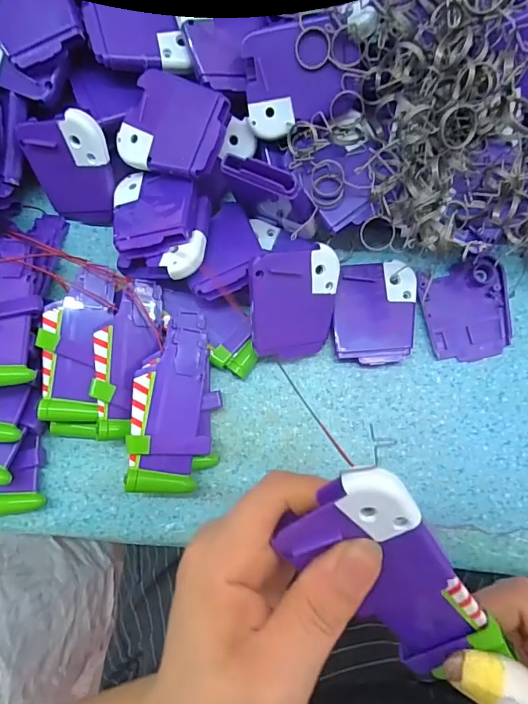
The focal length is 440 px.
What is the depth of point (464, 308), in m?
0.261
